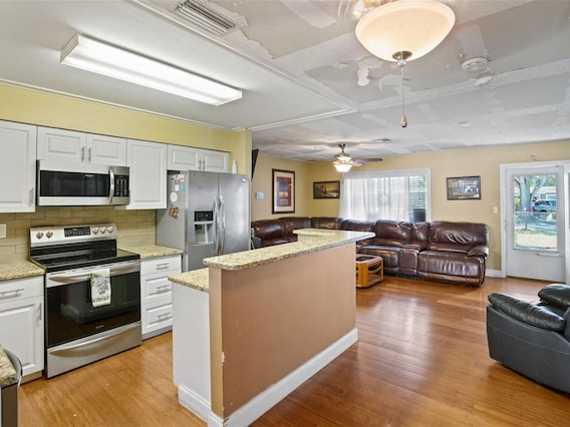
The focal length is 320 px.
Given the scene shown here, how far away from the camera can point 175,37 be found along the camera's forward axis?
1891 millimetres

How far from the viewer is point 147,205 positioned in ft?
11.5

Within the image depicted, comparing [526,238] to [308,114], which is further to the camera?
[526,238]

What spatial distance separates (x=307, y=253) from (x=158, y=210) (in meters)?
2.32

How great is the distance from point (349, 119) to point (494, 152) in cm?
364

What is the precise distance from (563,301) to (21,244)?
4852mm

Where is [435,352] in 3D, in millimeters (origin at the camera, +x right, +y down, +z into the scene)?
(1399, 1294, 2883)

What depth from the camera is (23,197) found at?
8.93ft

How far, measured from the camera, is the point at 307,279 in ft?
8.19

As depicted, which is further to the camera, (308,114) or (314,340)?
(308,114)

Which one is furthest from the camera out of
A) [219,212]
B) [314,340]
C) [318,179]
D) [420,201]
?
[318,179]

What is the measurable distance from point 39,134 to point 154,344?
7.12ft

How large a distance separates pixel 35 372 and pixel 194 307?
1589 millimetres

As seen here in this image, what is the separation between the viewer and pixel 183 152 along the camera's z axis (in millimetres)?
3797

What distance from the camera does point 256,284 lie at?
6.77 feet

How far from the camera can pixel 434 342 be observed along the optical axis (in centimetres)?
308

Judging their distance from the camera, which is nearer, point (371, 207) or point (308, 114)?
point (308, 114)

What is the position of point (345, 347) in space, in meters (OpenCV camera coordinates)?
(0.58, 1.26, 2.96)

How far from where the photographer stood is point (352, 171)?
7.43 meters

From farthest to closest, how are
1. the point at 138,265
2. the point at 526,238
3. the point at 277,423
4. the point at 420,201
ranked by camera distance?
the point at 420,201
the point at 526,238
the point at 138,265
the point at 277,423

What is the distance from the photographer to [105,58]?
6.76ft

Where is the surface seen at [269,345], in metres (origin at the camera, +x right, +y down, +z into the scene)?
(-0.10, 0.91, 2.18)

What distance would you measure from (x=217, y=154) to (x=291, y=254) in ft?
8.14
